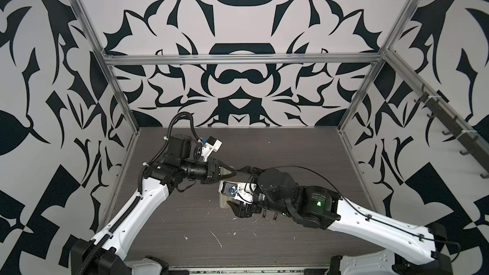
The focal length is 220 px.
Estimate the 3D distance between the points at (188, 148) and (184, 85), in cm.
56.8
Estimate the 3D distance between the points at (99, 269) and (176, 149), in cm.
30.6
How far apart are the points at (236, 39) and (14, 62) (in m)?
0.72
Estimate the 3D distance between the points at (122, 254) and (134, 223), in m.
0.06
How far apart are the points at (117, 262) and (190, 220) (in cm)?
50.3
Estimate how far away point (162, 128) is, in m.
1.26
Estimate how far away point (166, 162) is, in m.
0.60
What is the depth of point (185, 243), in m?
0.85
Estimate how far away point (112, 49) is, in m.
0.93
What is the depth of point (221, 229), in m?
0.87
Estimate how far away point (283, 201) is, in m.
0.47
